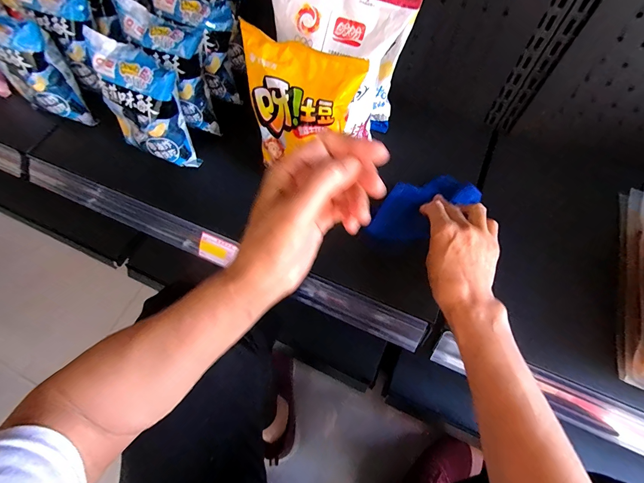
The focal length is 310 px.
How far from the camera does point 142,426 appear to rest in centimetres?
30.0

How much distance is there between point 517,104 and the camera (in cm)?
44.3

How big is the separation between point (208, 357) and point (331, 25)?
0.37 m

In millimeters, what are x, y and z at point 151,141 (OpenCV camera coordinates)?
(-242, -143, 439)

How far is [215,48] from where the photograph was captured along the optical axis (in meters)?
0.46

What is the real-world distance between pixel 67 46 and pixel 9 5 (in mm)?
182

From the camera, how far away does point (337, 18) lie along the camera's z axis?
1.128 ft

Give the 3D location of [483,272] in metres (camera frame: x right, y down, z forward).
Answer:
(0.173, 0.033, 0.324)

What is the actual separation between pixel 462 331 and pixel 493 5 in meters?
0.38

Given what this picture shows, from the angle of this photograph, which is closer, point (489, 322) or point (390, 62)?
point (489, 322)

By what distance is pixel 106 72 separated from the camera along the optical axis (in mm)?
396

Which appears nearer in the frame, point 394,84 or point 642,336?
point 642,336

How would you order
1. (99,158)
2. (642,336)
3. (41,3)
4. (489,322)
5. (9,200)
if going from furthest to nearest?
(9,200)
(99,158)
(41,3)
(642,336)
(489,322)

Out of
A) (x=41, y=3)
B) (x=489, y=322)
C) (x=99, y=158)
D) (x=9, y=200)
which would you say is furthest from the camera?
(x=9, y=200)

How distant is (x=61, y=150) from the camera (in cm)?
55.7

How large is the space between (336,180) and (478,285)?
20.8cm

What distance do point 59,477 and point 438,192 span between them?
1.571 ft

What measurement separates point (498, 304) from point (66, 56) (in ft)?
2.35

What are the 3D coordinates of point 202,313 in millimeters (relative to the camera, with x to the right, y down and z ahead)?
(-93, 56, 240)

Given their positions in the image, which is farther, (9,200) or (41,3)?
(9,200)

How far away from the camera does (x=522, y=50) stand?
1.264 ft

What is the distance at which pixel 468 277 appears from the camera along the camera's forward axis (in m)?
0.32

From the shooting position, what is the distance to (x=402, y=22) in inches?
12.88
